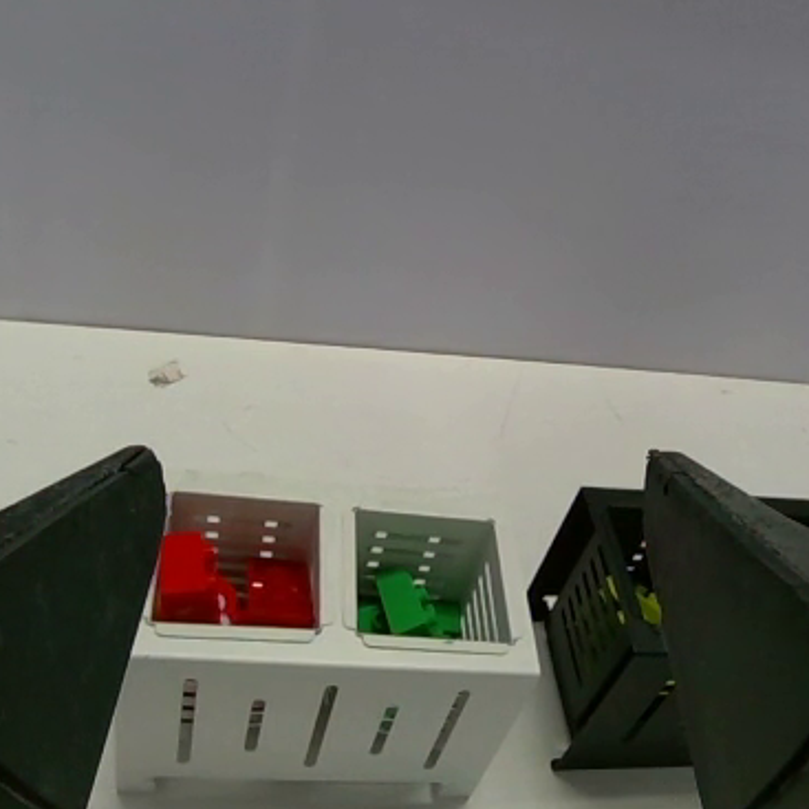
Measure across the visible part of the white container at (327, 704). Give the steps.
Physical size ≈ 14.7 cm
Opposite edges: (326, 779), (330, 493)
Size in pixels = sqrt((330 - 326)^2 + (779 - 493)^2) = 286 px
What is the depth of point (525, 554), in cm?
61.8
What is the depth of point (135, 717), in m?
0.391
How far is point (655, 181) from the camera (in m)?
0.681
